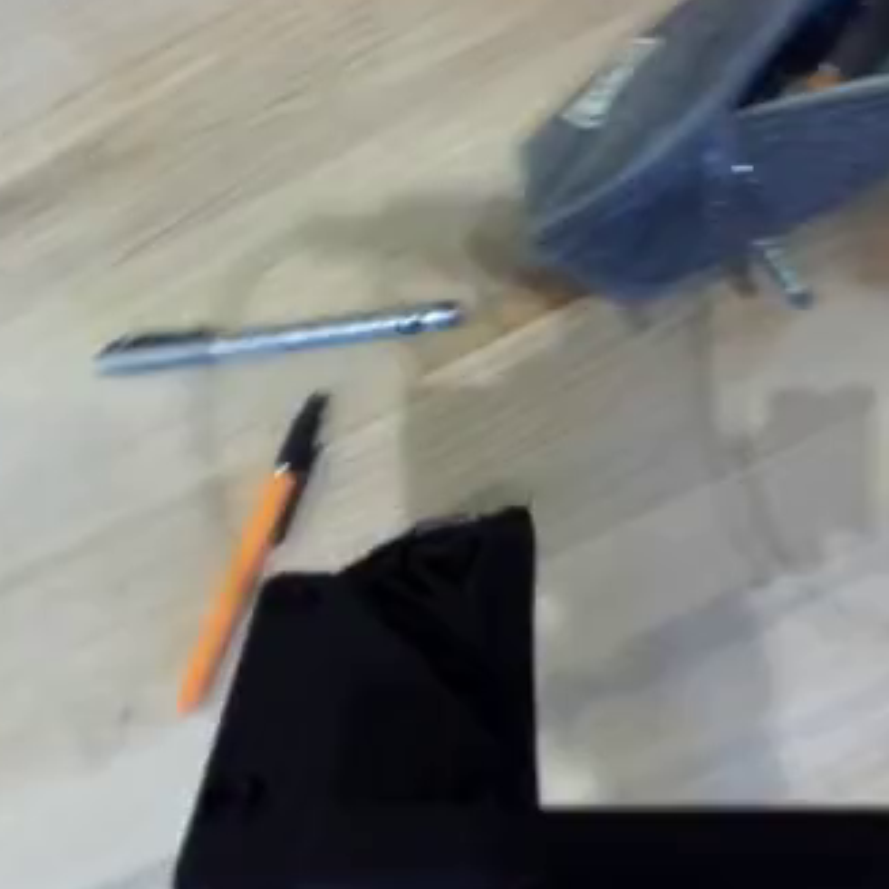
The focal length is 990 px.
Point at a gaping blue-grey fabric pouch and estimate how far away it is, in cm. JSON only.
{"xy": [675, 167], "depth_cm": 31.0}
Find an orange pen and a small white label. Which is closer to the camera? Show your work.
Orange pen: pixel (265, 531), depth ≈ 39.9 cm
Small white label: pixel (585, 112), depth ≈ 35.1 cm
Depths: 35.1 < 39.9
Closer: small white label
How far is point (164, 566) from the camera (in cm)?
40.7
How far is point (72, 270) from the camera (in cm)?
39.0
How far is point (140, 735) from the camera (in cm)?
41.6
